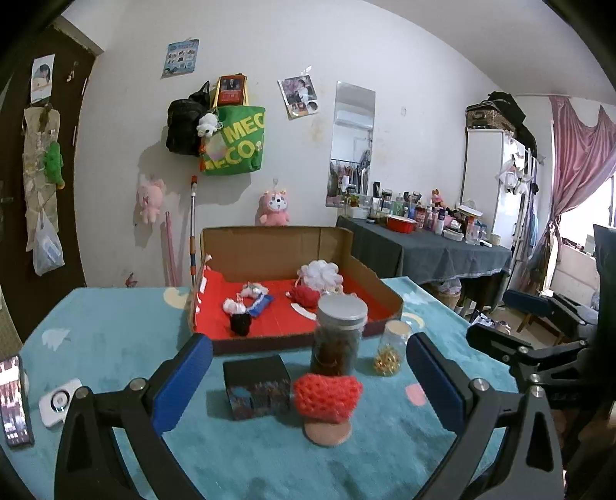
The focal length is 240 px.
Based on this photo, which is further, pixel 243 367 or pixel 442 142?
pixel 442 142

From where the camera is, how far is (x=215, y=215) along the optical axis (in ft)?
4.308

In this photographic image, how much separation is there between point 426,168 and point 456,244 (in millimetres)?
796

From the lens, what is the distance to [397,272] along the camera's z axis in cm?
96.5

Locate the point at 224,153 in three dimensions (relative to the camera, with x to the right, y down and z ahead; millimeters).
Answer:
(-420, -570, 1032)

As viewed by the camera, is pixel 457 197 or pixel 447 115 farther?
pixel 457 197

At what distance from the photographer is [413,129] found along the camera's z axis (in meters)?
1.444

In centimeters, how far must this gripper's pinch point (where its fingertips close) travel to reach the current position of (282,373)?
13.0

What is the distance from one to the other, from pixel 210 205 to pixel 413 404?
4.483 ft

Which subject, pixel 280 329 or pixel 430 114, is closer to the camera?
pixel 280 329

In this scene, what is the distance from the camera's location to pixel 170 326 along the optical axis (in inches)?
14.57

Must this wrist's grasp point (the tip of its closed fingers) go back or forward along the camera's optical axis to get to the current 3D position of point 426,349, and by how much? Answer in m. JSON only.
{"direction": "back", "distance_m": 0.042}

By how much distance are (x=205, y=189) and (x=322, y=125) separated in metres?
0.811

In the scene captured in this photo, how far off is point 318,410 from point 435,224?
1.493 m

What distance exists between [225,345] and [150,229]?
1.281m

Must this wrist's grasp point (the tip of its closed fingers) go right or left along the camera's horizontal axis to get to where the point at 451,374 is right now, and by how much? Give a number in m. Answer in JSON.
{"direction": "right", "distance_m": 0.053}

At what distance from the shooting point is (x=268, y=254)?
1.842ft

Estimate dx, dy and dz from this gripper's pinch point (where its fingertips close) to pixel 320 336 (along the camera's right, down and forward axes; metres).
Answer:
(0.014, 0.044, 0.128)

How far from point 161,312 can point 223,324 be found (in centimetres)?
14.8

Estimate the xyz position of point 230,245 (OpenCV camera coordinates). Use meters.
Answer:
(-0.181, -0.051, 0.525)

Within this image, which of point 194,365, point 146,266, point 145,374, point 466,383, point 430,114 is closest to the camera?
point 466,383

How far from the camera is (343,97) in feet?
4.060

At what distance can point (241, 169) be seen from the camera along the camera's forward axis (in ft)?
3.677

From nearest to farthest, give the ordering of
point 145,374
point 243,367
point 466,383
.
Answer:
1. point 466,383
2. point 243,367
3. point 145,374

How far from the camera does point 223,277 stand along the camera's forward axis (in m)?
0.546

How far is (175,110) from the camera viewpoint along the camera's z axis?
0.819 meters

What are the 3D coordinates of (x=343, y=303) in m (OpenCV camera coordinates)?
(0.040, 0.041, 0.266)
